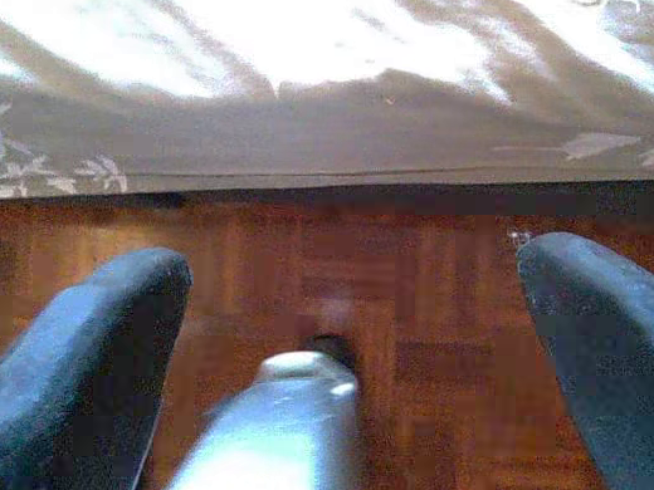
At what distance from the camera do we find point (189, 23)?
0.886 feet

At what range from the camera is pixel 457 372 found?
27.62 inches

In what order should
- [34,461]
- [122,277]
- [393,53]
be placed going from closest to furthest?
[34,461] < [122,277] < [393,53]

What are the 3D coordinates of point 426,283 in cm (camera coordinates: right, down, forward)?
(14.2, 5.5, 71.0)

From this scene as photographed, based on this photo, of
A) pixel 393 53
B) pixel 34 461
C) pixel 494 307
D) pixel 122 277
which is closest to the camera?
pixel 34 461

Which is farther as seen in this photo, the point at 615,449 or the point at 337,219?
the point at 337,219

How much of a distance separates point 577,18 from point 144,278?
9.45 inches

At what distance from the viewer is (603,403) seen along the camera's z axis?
0.244ft

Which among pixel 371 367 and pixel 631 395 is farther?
pixel 371 367

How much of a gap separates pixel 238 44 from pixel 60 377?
0.780ft

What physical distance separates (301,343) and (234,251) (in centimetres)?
16.2

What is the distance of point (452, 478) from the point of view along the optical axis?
27.79 inches

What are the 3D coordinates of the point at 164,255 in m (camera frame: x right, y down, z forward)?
(-0.031, 0.002, 0.098)

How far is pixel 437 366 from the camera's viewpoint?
2.307 feet

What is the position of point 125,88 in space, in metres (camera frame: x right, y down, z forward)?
(-0.111, -0.087, 0.282)

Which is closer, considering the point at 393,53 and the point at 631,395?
the point at 631,395

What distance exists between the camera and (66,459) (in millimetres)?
62

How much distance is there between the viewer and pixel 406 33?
0.251m

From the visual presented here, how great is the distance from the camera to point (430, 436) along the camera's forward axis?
0.706m

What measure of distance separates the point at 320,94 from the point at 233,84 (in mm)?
48

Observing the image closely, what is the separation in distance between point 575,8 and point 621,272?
212 millimetres

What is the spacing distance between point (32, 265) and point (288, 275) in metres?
0.378

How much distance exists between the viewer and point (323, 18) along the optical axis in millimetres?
258
